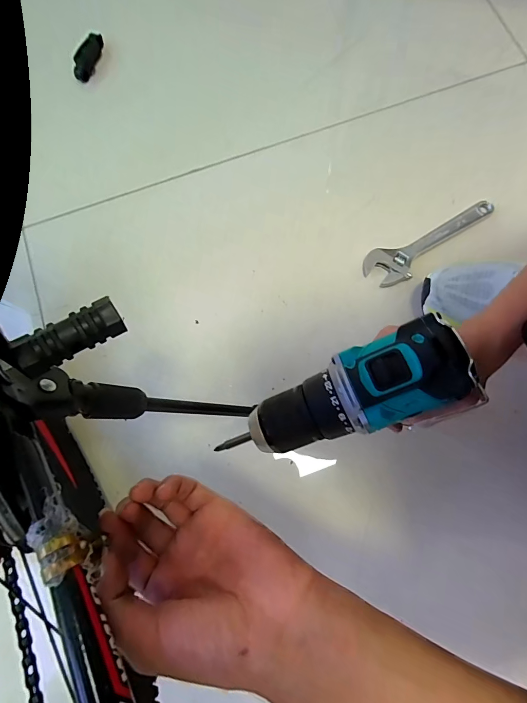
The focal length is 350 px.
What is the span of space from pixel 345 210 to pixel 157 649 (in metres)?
0.52

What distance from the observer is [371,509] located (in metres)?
0.42

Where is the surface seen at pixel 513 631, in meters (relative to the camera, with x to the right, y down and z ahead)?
(0.263, 0.295, 0.370)

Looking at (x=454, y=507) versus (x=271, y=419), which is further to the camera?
(x=454, y=507)

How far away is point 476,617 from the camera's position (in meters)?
0.37

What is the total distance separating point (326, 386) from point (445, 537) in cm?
31.2

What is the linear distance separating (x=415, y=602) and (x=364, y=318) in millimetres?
326

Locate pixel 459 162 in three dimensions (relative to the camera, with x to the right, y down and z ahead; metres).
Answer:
(0.289, -0.278, 0.518)

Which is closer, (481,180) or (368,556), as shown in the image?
(368,556)

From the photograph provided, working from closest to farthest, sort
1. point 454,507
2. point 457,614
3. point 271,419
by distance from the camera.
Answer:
1. point 271,419
2. point 457,614
3. point 454,507

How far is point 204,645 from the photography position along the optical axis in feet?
0.53

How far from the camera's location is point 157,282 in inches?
19.04

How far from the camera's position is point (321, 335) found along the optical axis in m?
0.46

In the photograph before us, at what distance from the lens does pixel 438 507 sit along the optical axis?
42.2cm

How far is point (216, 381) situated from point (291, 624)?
296mm

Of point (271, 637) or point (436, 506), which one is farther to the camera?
point (436, 506)

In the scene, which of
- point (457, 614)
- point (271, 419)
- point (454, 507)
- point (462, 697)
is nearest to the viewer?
point (462, 697)

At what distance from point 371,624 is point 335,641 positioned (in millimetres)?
21

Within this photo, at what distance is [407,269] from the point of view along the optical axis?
459mm

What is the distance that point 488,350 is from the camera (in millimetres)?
282

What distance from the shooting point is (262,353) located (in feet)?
1.48

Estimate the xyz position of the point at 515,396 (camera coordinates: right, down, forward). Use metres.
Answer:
(0.309, 0.056, 0.431)

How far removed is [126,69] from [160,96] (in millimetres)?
222
